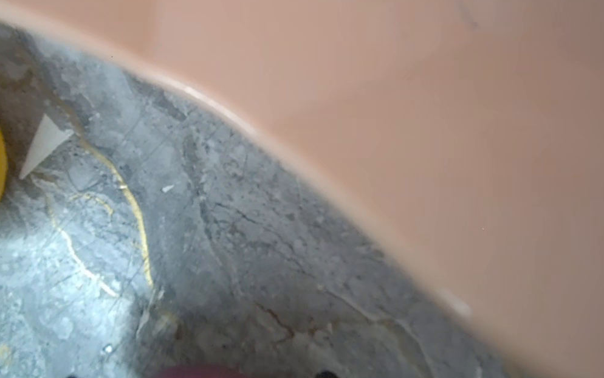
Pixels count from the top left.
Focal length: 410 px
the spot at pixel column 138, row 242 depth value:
4 in
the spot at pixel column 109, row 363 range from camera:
4 in
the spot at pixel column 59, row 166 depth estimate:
4 in
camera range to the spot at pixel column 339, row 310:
4 in
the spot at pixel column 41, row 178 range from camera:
4 in
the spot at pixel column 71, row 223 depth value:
4 in
